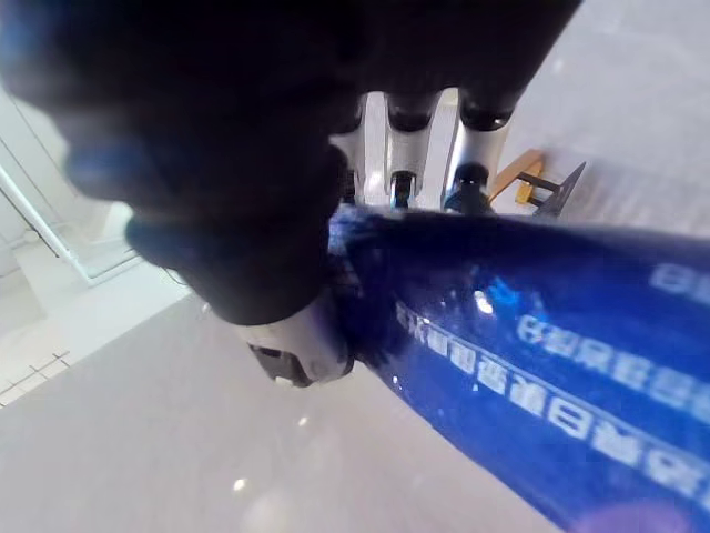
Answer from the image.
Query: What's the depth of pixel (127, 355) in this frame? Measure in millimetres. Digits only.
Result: 706
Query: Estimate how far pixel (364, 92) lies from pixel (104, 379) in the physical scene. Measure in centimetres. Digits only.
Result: 82.0
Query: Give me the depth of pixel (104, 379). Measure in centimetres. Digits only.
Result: 67.5
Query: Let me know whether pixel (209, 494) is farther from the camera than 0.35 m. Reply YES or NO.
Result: YES
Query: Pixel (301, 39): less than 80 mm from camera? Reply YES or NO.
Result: YES
